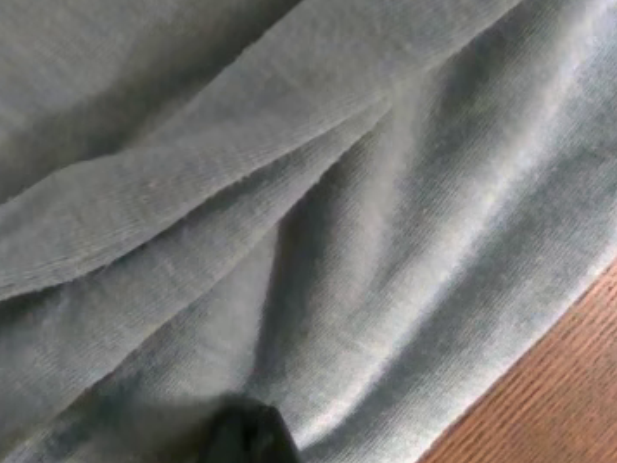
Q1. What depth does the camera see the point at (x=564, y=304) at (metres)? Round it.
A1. roughly 0.11 m

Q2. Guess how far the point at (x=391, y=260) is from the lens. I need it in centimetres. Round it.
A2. roughly 9 cm

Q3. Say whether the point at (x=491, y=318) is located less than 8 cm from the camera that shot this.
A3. no

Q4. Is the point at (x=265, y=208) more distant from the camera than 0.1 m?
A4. no

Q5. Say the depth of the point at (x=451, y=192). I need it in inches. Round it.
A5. roughly 4 in

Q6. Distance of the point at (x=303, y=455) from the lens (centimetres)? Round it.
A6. roughly 10 cm

